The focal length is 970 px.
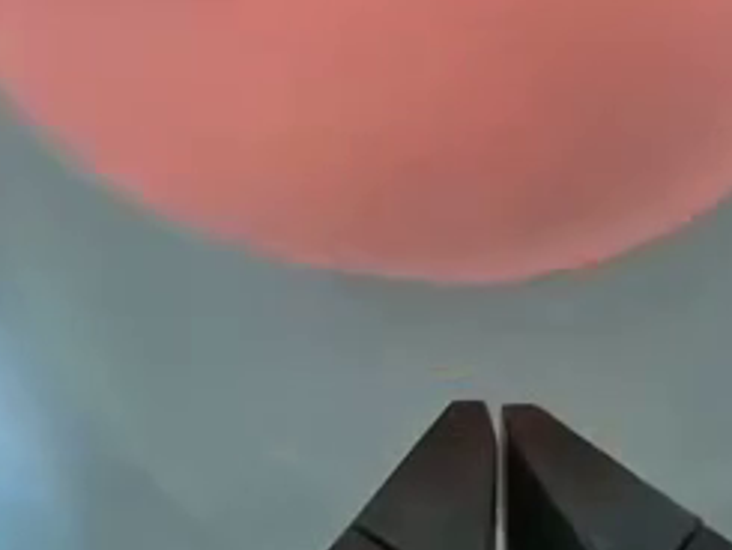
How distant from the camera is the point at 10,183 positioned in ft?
0.63

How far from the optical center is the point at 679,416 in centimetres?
14.3

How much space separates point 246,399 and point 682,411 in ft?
0.25

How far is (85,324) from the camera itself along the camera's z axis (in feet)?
0.62

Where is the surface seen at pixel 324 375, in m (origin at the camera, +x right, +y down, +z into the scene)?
(-0.007, 0.017, 0.168)

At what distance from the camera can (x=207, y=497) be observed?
0.602ft

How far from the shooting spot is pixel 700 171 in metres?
0.14

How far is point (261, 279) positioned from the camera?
17.1 centimetres

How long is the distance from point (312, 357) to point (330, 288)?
1.3 centimetres

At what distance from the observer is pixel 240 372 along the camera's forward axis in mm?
176

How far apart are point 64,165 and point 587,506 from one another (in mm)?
137

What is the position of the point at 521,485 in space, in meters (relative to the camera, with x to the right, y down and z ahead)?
(0.014, 0.019, 0.088)

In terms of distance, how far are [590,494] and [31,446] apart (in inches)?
5.96

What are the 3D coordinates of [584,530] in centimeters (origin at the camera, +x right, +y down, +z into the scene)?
(1.7, 2.0, 7.4)

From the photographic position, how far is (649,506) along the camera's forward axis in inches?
3.04

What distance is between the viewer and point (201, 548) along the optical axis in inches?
7.32
